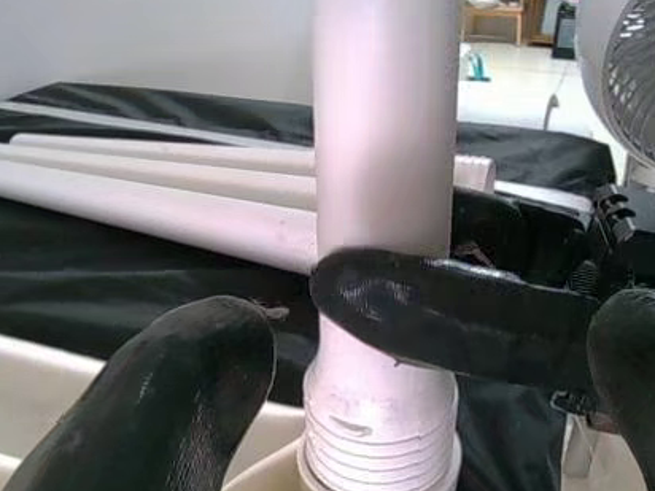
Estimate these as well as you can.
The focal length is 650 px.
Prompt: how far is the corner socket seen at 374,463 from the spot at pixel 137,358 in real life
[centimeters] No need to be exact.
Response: Looks like 13 cm.

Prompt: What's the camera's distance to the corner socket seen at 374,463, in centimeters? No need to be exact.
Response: 19 cm.

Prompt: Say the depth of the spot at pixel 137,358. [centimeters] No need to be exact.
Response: The spot at pixel 137,358 sits about 7 cm away.

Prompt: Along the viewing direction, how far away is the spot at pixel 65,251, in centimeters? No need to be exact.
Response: Roughly 40 cm from the viewpoint.

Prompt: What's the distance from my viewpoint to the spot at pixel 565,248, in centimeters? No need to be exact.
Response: I'd say 19 cm.

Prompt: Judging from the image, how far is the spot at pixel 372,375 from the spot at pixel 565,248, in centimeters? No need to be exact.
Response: roughly 7 cm

